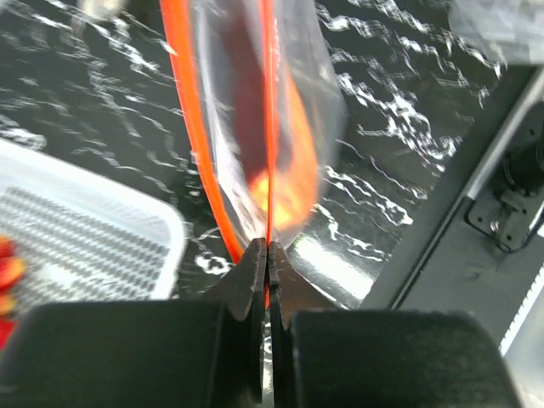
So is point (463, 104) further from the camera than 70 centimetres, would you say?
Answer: nope
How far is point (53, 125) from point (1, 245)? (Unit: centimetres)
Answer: 17.9 centimetres or so.
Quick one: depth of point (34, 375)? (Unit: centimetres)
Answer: Roughly 3.0 centimetres from the viewpoint.
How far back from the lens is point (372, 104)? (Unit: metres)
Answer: Maybe 0.456 metres.
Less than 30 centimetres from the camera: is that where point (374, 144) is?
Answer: nope
